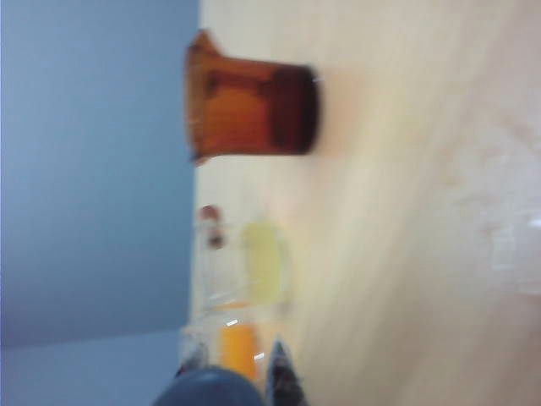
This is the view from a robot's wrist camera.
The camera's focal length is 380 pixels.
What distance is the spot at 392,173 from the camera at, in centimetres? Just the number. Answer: 14.0
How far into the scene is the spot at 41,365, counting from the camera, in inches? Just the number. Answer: 90.8
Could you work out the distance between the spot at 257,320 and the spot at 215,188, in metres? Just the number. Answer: 0.243
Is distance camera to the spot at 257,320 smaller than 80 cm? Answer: yes
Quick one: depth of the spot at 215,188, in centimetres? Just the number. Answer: 53.3
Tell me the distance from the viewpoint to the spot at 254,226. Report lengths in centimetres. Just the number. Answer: 28.0
